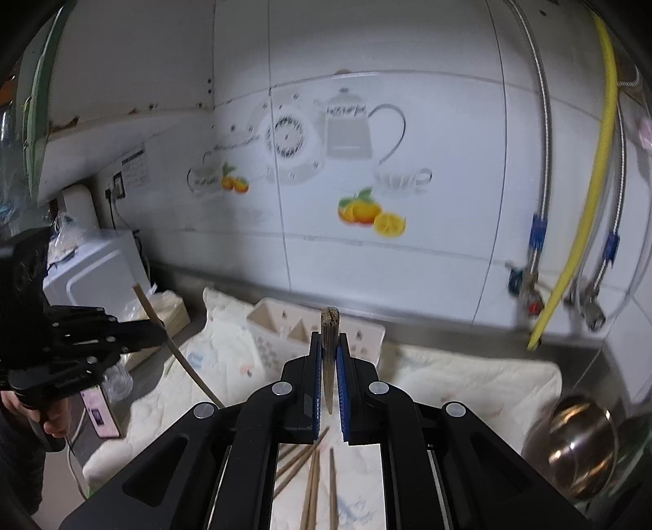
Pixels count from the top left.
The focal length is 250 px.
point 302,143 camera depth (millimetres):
327
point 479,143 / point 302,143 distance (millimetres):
243
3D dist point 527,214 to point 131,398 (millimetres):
758
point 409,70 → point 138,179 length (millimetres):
686
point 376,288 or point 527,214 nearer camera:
point 527,214
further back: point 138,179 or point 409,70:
point 138,179
